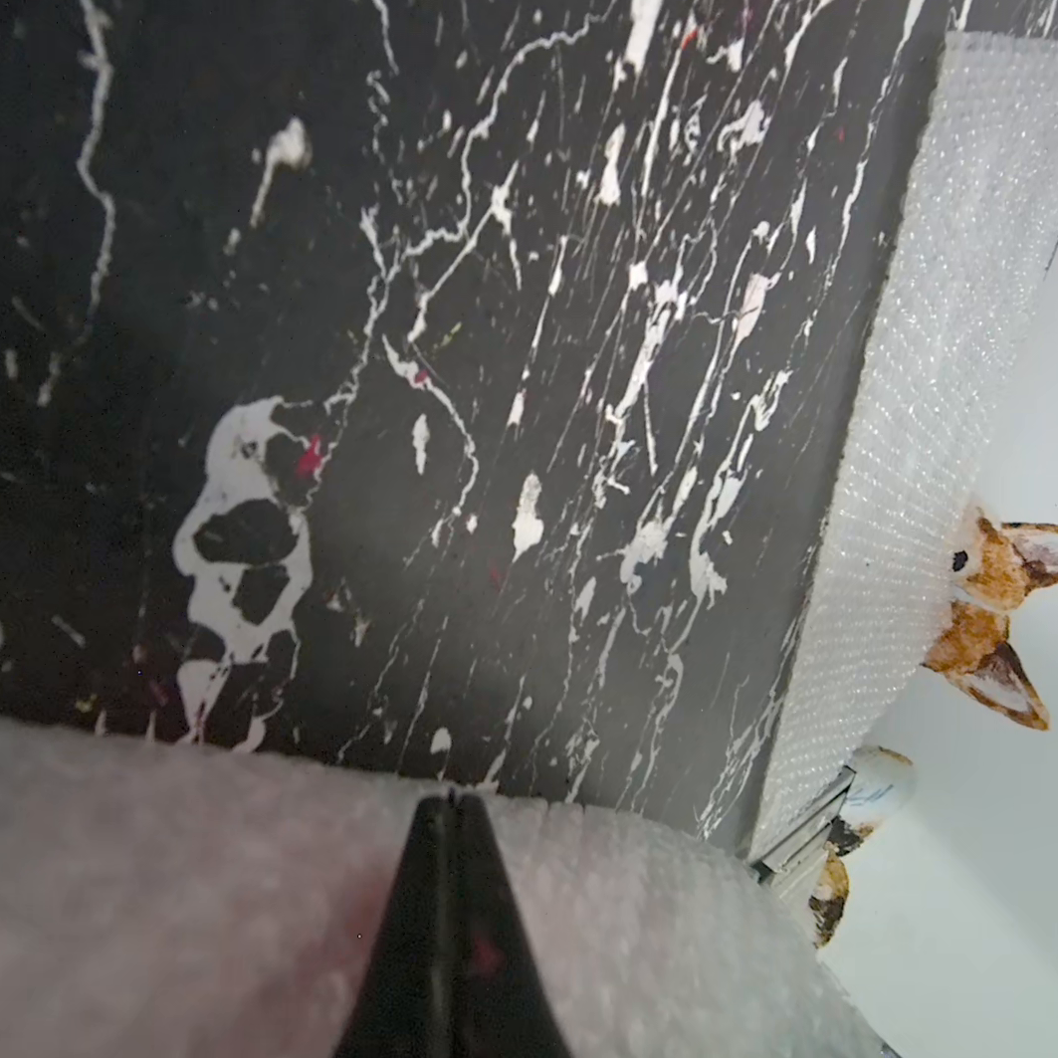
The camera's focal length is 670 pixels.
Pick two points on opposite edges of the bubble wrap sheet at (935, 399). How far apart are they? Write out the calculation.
Physical span ≈ 41.8 cm
Edge pixels: (830, 778), (1036, 40)
Span in pixels = √((1036 − 830)² + (778 − 40)²) = 766 px
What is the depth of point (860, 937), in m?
0.581
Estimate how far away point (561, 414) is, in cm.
15.2
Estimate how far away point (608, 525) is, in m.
0.181
